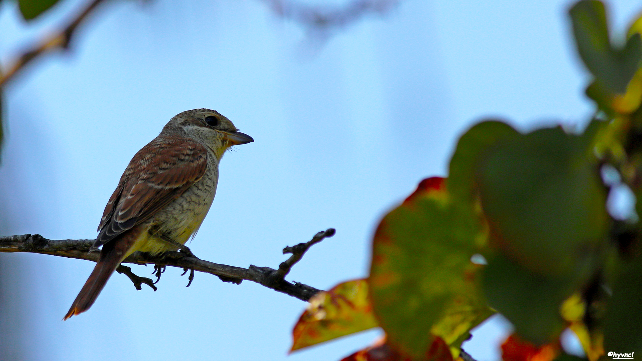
Does the yellow-green leaf located at (427, 271) fall at a range of less than 200 mm from the camera? Answer yes or no.
Answer: no
Does the green leaf located at (542, 225) fall at a range of less than 200 mm from the camera? Answer yes or no.
Answer: no
Does pixel (604, 275) fall at a range of less than 840 mm from the camera? Answer yes or no.
Answer: yes
Does pixel (451, 262) fall at a range of less than 180 mm from the camera? Answer yes or no.
Answer: no
